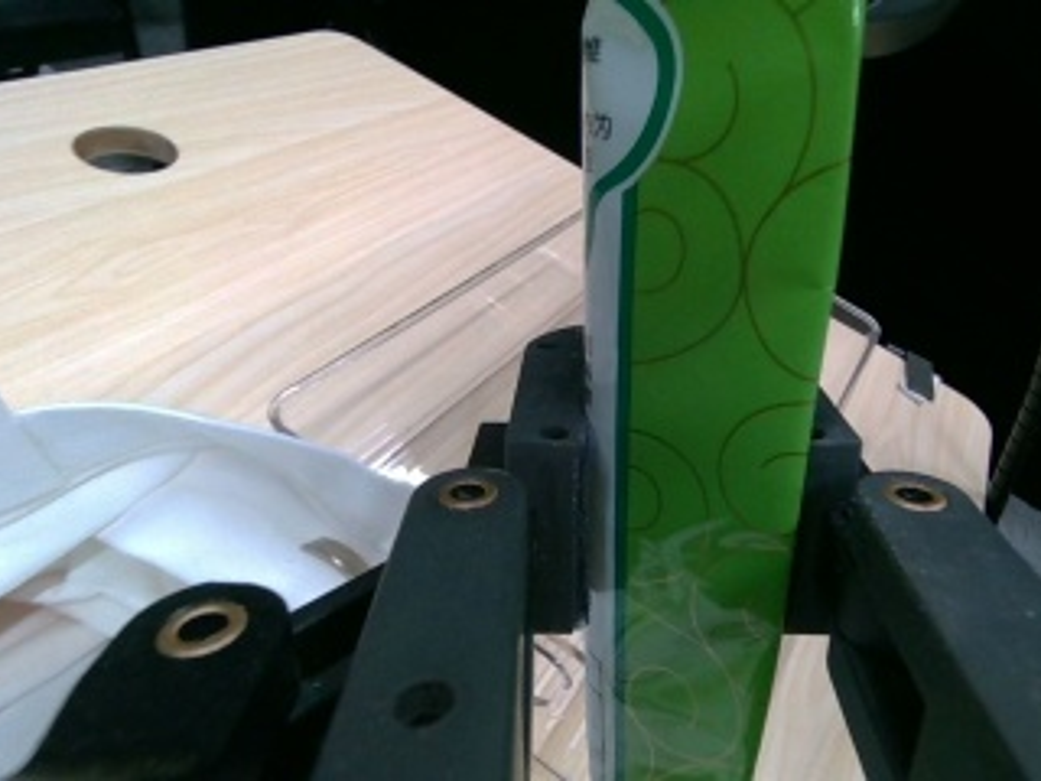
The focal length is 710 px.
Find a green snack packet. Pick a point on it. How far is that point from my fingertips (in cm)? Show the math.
Where the fingertips would meet: pixel (670, 403), depth ≈ 11.2 cm
Green snack packet: pixel (720, 76), depth ≈ 6.1 cm
Ahead = object depth - fingertip depth = 6.1 - 11.2 = -5.1 cm
Right of the fingertips ≈ 0.0 cm
Down from the fingertips ≈ -2.9 cm
Total distance = √(ahead² + right² + down²) = √((-5.1)² + 0.0² + (-2.9)²) = 5.9 cm
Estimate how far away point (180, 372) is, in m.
0.303
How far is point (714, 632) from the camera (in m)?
0.084
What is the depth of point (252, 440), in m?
0.174
